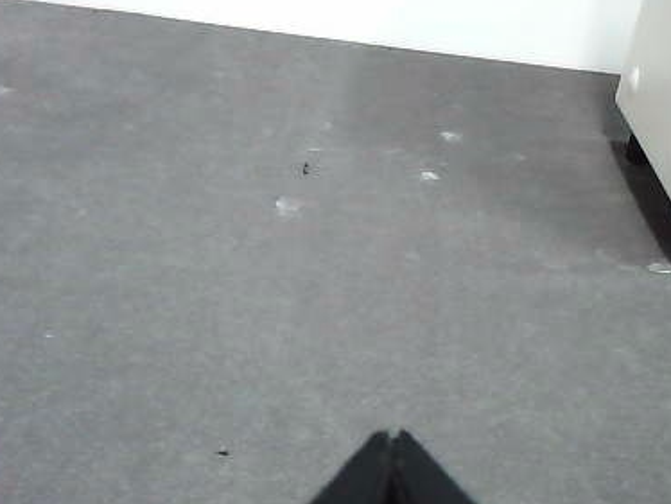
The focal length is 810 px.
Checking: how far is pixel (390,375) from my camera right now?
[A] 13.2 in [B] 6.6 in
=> [A] 13.2 in
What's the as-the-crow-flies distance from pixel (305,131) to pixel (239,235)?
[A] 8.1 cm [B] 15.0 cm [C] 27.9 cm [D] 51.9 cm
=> [B] 15.0 cm
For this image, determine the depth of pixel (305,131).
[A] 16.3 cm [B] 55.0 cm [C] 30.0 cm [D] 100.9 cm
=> [B] 55.0 cm
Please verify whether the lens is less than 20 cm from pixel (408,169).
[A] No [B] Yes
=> [A] No
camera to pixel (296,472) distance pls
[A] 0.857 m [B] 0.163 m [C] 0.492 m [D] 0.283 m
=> [D] 0.283 m
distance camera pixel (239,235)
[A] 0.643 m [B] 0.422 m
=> [B] 0.422 m
